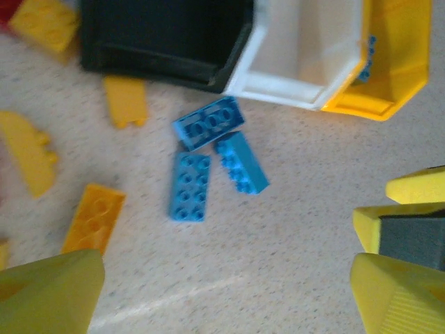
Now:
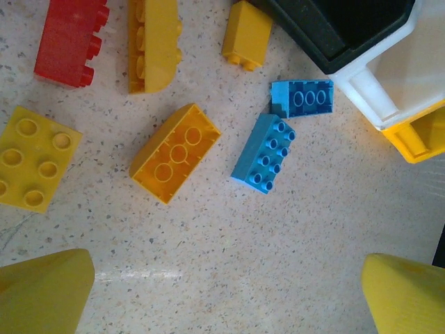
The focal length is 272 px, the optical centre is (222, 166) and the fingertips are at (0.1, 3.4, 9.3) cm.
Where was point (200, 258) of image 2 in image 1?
[167, 293]
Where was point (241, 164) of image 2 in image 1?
[170, 204]
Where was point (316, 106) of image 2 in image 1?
[226, 123]
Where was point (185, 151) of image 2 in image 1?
[99, 221]
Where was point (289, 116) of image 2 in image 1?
[195, 147]
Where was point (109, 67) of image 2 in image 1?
[16, 182]
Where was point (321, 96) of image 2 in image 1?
[226, 113]
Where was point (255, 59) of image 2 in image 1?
[139, 116]
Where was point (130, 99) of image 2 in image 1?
[42, 197]
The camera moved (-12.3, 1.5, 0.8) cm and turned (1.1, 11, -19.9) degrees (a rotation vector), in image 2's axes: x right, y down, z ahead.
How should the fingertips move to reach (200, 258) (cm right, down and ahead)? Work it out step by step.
Match in image 1: (167, 293)
Lens distortion: small
Corrected for the turn = (167, 293) rotated by (-1.1, -11, 19.9) degrees = (64, 271)
Disparity in x = 64 - 200 = -136 px
Pixels from centre = 64 - 222 = -158 px
Depth = (focal length * move right - pixels from centre * move ahead) / disparity = (272 * (-12.3) - (-158) * 0.8) / (-136) = (-3345.6 - (-126.4)) / (-136) = -3219.2 / (-136) = 23.7 cm
Right of the camera = (x - centre x) * depth / focal length = (200 - 222) * 23.7 / 272 = -1.9 cm
Down from the camera = (y - centre y) * depth / focal length = (258 - 166) * 23.7 / 272 = 8.0 cm
From the fingertips = (right, down, depth) - fingertips = (-1.9, 8.0, 23.7) - (0.1, 3.4, 9.3) = (-2.0, 4.6, 14.4) cm
If I closed now, would that point be between the fingertips? no
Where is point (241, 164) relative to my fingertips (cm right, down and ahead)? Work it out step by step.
Match in image 1: (170, 204)
Lens distortion: small
Corrected for the turn = (170, 204) rotated by (-1.1, -11, 19.9) degrees = (102, 181)
Disparity in x = 102 - 241 = -139 px
Pixels from centre = 102 - 222 = -120 px
Depth = (focal length * move right - pixels from centre * move ahead) / disparity = (272 * (-12.3) - (-120) * 0.8) / (-139) = (-3345.6 - (-96)) / (-139) = -3249.6 / (-139) = 23.4 cm
Right of the camera = (x - centre x) * depth / focal length = (241 - 222) * 23.4 / 272 = 1.6 cm
Down from the camera = (y - centre y) * depth / focal length = (164 - 166) * 23.4 / 272 = -0.2 cm
From the fingertips = (right, down, depth) - fingertips = (1.6, -0.2, 23.4) - (0.1, 3.4, 9.3) = (1.5, -3.6, 14.1) cm
If I closed now, would that point be between the fingertips? no
